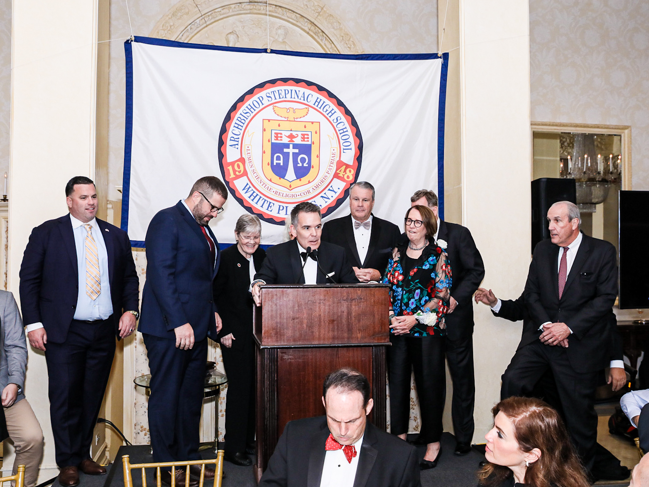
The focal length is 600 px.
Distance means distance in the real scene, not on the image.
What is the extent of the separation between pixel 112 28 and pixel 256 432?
3.78 m

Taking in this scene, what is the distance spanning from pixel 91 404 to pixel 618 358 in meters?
3.32

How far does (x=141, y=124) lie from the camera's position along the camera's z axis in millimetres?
4149

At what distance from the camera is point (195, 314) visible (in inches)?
135

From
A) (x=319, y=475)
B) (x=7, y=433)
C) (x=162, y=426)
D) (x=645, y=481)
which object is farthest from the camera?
(x=162, y=426)

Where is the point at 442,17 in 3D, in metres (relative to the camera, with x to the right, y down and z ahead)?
(0.99, -1.90, 5.03)

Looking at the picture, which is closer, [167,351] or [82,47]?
[167,351]

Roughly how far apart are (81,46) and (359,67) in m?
1.97

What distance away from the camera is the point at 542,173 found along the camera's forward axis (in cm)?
753

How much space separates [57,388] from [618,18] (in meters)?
6.68

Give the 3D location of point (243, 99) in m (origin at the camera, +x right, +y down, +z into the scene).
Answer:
(-0.59, -1.05, 4.35)

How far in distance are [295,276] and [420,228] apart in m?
0.85

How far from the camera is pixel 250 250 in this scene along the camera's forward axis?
403cm

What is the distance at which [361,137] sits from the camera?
4.50m

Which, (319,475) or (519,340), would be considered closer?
(319,475)

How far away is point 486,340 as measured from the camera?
4.48 metres

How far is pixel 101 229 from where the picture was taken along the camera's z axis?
3730 mm

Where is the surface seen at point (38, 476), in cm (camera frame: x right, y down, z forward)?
(-177, 144, 370)

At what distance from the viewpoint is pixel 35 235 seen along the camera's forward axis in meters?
3.58

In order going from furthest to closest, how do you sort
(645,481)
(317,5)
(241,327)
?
(317,5)
(241,327)
(645,481)

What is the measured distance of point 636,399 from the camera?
3236mm

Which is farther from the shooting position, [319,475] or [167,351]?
[167,351]

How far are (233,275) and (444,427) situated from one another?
6.73 ft
